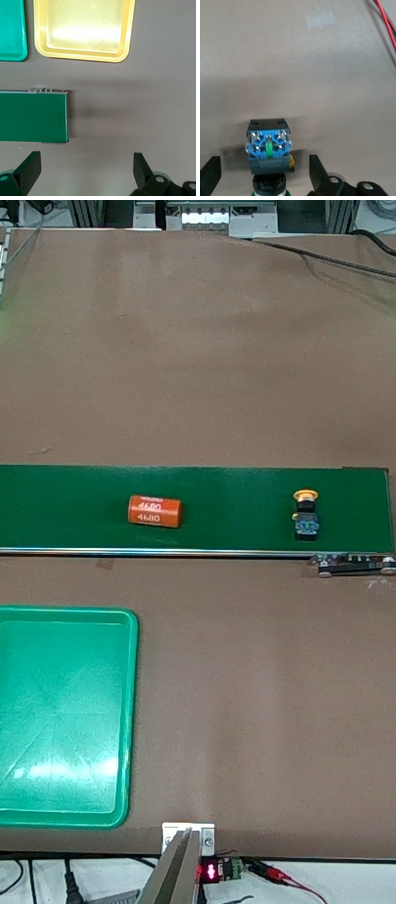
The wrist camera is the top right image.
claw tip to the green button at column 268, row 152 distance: 4.2 centimetres
